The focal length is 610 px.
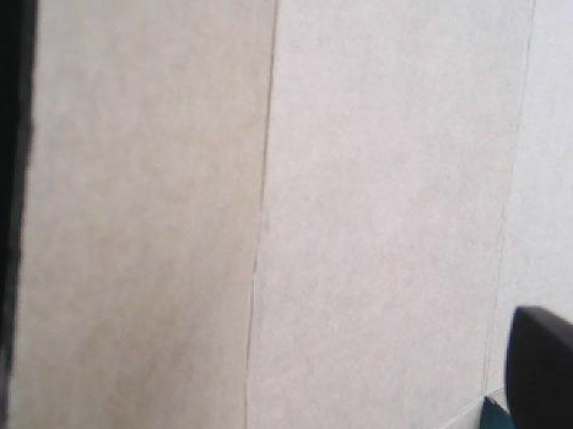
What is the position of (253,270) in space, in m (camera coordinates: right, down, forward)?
(-0.010, 0.016, 0.175)

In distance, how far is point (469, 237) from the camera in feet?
0.914

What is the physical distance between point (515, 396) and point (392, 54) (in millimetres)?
131

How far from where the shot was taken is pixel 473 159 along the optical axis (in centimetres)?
26.9

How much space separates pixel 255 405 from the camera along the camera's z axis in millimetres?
188

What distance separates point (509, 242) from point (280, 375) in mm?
166

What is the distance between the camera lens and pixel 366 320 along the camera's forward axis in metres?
0.228

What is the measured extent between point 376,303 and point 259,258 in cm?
7.1

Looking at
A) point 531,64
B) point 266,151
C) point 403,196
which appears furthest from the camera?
point 531,64

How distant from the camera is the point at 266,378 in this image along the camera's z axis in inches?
7.51

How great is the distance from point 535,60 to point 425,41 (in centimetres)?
10.1

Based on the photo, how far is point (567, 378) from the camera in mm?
99

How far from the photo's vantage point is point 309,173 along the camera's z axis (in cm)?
19.1

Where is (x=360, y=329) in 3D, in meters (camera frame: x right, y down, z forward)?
(0.027, 0.042, 0.225)

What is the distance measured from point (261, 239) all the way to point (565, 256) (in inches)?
10.56

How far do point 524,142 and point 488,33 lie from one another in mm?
69

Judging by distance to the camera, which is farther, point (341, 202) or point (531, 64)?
point (531, 64)

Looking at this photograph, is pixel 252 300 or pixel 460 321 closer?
pixel 252 300

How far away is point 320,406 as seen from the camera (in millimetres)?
215

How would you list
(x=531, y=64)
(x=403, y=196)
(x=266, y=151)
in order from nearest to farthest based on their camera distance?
1. (x=266, y=151)
2. (x=403, y=196)
3. (x=531, y=64)

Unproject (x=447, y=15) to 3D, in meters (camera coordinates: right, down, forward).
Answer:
(0.062, -0.077, 0.234)

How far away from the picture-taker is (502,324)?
1.055 ft
